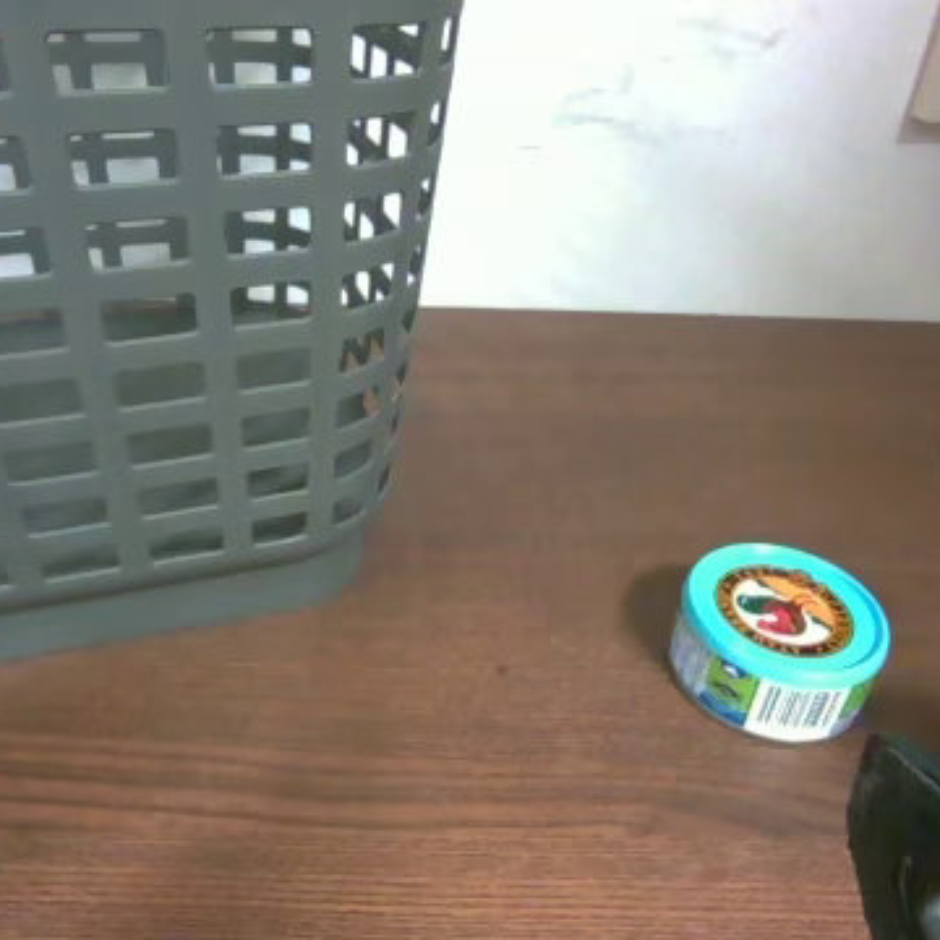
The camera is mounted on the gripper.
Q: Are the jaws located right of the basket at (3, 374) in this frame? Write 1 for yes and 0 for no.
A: 1
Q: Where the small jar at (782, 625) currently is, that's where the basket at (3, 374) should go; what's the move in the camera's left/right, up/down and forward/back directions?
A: Right 24.9 cm, down 8.4 cm, forward 7.1 cm.
